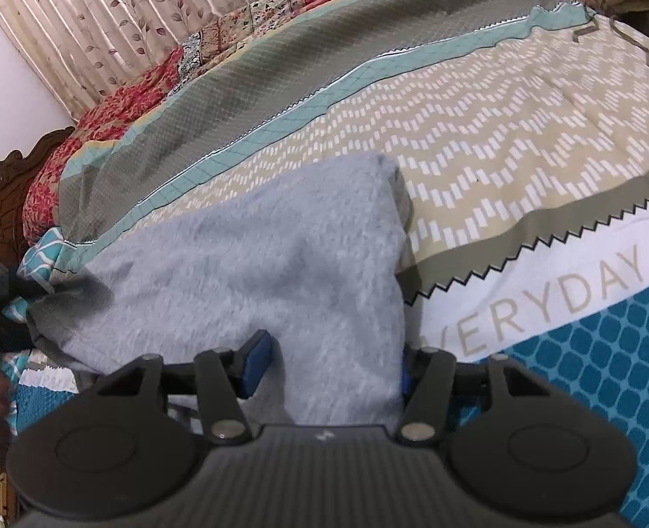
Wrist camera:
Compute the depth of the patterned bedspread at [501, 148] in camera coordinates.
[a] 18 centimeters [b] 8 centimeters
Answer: [a] 18 centimeters
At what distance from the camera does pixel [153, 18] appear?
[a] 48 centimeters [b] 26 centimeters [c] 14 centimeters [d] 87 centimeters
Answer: [d] 87 centimeters
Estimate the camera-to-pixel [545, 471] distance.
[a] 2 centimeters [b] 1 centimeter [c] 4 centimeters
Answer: [c] 4 centimeters
